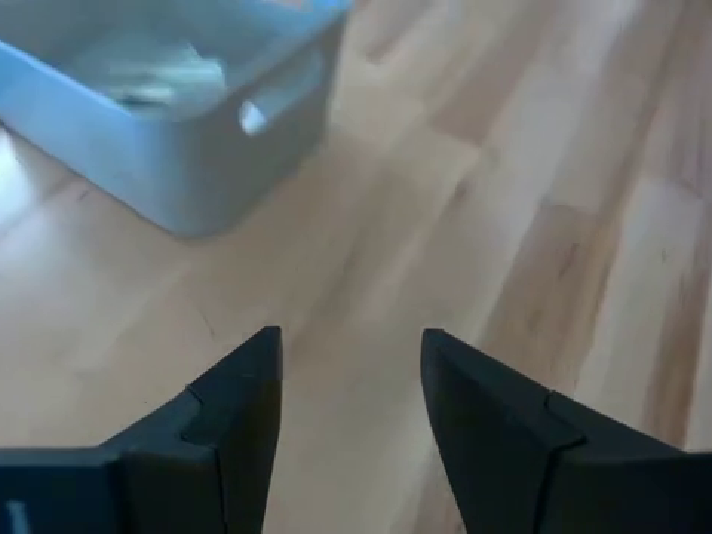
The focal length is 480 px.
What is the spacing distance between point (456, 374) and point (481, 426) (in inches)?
0.41

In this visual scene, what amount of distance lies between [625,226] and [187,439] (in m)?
0.275

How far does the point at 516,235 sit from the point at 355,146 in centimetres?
10.5

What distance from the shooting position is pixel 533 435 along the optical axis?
65 mm

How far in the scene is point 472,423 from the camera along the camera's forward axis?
81mm

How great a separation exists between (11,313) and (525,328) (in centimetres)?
23.5

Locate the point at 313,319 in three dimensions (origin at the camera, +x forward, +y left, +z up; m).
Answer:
(0.219, 0.020, -0.024)

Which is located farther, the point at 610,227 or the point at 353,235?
the point at 610,227

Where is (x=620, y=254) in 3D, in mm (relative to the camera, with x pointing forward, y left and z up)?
(260, -136, 7)

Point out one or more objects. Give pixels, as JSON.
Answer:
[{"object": "clear plastic bin", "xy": [159, 103]}]

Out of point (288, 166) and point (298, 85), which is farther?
point (288, 166)

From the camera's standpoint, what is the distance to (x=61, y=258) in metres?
0.222

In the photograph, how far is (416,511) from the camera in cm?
17.8

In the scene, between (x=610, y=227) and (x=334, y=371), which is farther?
(x=610, y=227)

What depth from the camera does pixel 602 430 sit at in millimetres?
65

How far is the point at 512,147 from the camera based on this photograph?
0.302 m

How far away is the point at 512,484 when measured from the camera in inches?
2.76

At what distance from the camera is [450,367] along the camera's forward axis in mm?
88
